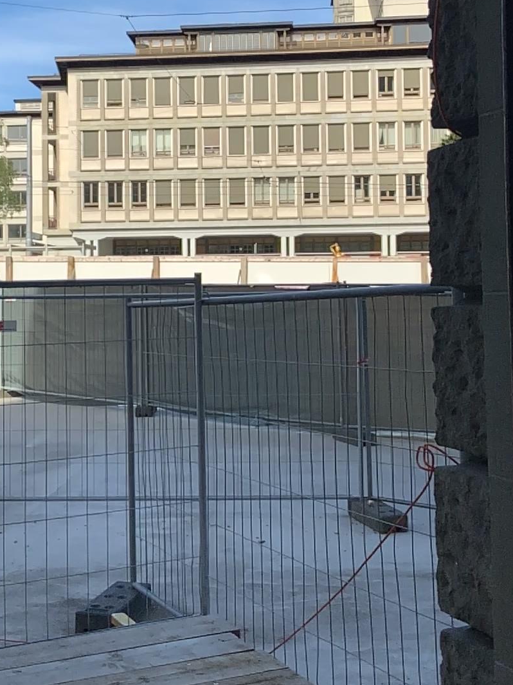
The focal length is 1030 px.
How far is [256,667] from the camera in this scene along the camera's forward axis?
4.68 m

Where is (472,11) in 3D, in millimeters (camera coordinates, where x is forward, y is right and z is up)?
(2831, 608, 924)

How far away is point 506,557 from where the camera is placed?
8.35 ft

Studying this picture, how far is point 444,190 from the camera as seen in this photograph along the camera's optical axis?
322 cm

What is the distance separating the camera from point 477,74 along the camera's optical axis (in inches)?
110

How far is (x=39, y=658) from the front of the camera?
4.97m

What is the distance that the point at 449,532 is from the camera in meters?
3.31

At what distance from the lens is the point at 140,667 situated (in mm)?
4739

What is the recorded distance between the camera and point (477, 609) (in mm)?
3182

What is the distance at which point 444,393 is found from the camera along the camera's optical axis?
10.9 feet
